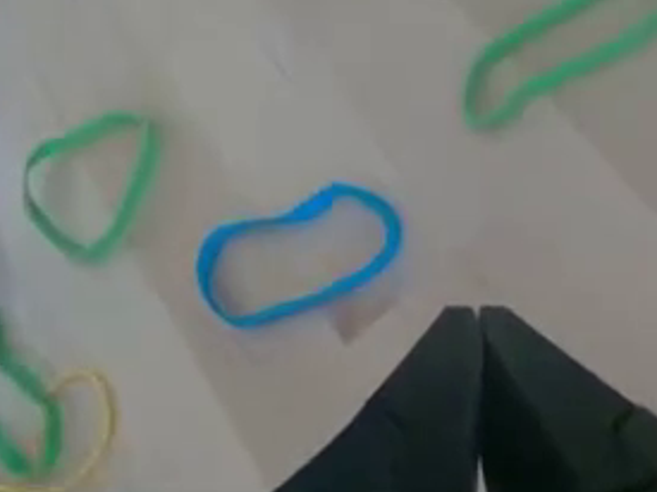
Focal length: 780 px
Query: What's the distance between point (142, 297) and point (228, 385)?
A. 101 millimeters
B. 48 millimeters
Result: B. 48 millimeters
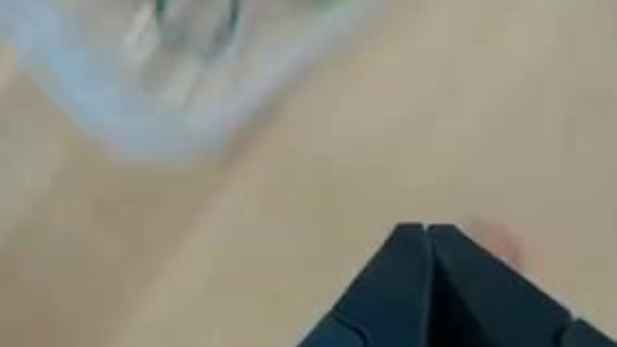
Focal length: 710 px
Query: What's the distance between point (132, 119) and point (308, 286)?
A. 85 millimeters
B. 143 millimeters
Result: A. 85 millimeters
